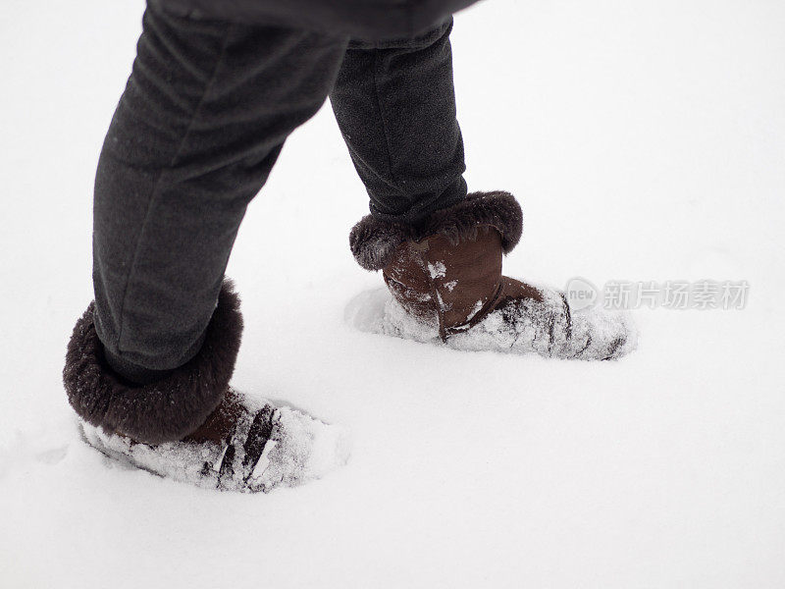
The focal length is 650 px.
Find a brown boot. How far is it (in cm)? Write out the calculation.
Location: (476, 287)
Edge pixels: (350, 236), (631, 349)
Span in the image = √((631 - 350)² + (349 - 236)²) = 303 px
Physical span ≈ 33.2 cm
Distance from the camera = focal length × physical span / span in the image = 650 × 33.2 / 303 = 71.2 cm
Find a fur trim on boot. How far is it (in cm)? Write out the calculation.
Location: (163, 395)
Edge pixels: (71, 402), (235, 357)
Span in the image = √((235 - 71)² + (402 - 357)²) = 170 px
Physical span ≈ 14.4 cm
Distance from the camera = focal length × physical span / span in the image = 650 × 14.4 / 170 = 55.1 cm
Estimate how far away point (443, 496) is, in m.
0.655
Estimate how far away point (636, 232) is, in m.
0.917
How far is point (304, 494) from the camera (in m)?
0.653
